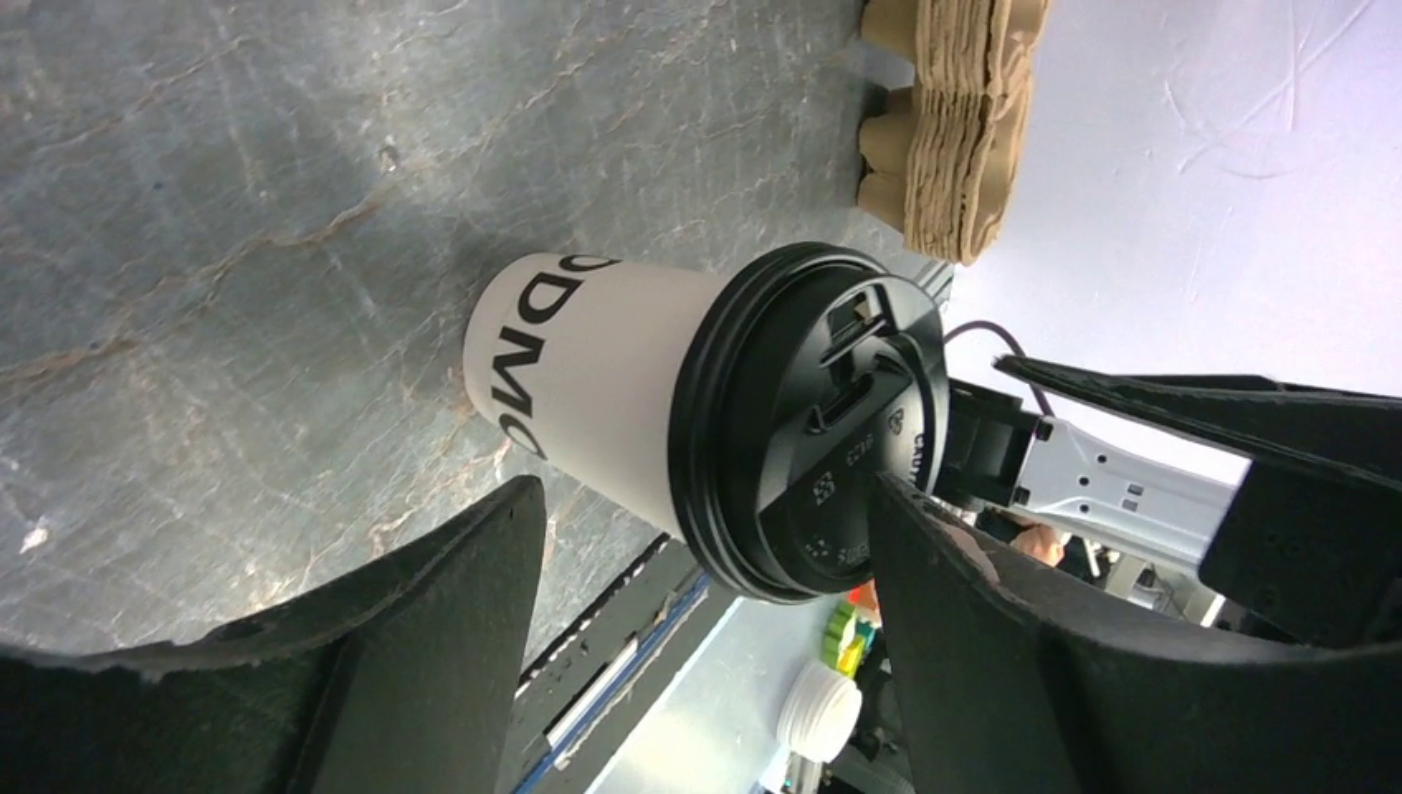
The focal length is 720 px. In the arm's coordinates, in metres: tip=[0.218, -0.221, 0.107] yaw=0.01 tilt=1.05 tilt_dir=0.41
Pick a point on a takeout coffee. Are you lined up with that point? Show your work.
Takeout coffee: pixel (594, 381)
Spot straight below the gripper: (703, 488)
Gap right in the picture ~ 0.018 m (measured parallel to the ground, though from here the point appears left of the landing spot)
Gap up in the picture ~ 0.004 m
Picture right, in the arm's axes = (cos(yaw), sin(yaw)) = (cos(0.01), sin(0.01)) = (1.000, 0.010)
Picture up, in the arm's axes = (-sin(yaw), cos(yaw)) = (-0.010, 1.000)
Move = gap right * picture right + gap up * picture up = 0.018 * (1.000, 0.010) + 0.004 * (-0.010, 1.000) = (0.018, 0.004) m
Target = tip + move = (0.218, -0.221) + (0.018, 0.004) = (0.236, -0.217) m
Length of the move = sqrt(0.018**2 + 0.004**2) = 0.018 m
Lined up (within 0.02 m)? 0.018 < 0.02, so yes
